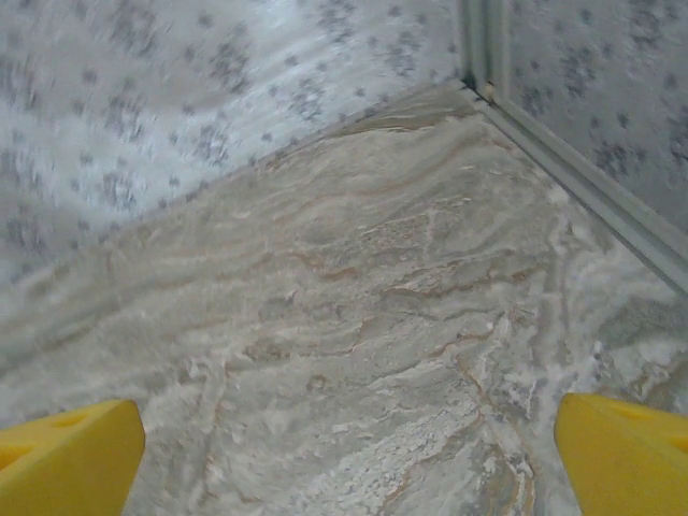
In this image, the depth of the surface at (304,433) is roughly 0.273 metres.
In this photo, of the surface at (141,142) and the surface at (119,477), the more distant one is the surface at (141,142).
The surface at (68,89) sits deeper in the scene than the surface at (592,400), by 0.295 metres.
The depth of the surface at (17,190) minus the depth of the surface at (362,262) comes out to 0.082 metres.
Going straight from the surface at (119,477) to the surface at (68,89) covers 0.410 metres.
